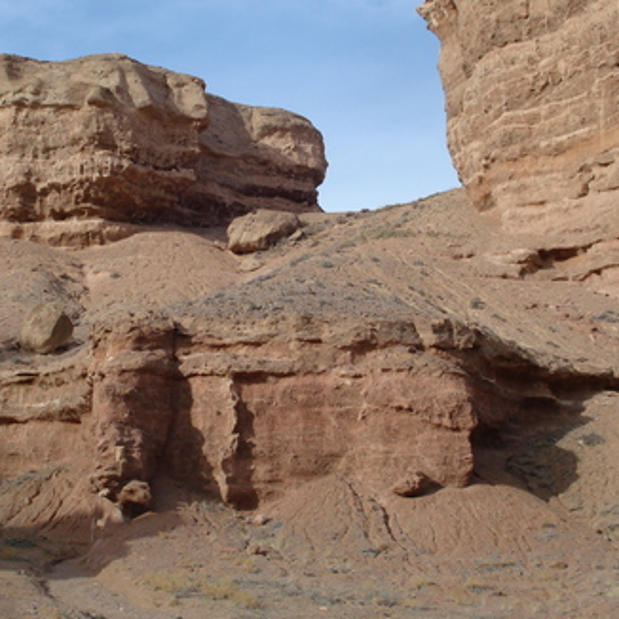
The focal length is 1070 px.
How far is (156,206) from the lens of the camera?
39891 mm

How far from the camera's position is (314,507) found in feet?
56.2

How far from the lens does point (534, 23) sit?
104 feet

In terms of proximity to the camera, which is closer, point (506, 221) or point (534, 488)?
point (534, 488)

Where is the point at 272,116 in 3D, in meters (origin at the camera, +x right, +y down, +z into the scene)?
(-1.68, -8.79, 48.42)

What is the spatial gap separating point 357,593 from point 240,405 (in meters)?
4.51

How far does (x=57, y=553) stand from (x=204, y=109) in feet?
89.6

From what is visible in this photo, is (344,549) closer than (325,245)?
Yes

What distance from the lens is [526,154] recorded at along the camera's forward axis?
3025 cm

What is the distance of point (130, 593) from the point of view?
14.3 m

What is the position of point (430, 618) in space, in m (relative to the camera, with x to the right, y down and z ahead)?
(1.42, 3.63, 13.20)

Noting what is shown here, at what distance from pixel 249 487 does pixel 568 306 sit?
1096cm

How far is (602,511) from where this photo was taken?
18477 millimetres

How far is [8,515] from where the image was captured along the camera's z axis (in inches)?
740

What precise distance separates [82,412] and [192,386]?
8.92 ft

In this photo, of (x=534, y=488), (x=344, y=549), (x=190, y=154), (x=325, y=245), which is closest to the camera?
(x=344, y=549)

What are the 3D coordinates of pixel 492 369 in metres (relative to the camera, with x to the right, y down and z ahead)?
(3.45, 1.11, 20.65)

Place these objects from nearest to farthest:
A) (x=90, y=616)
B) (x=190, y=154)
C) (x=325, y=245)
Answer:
(x=90, y=616) → (x=325, y=245) → (x=190, y=154)

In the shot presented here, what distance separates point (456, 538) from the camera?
16.5 meters

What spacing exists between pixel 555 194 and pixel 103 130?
1693cm

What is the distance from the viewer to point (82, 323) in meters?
27.9

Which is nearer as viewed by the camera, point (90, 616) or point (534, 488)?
point (90, 616)

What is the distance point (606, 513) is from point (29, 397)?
1059 cm
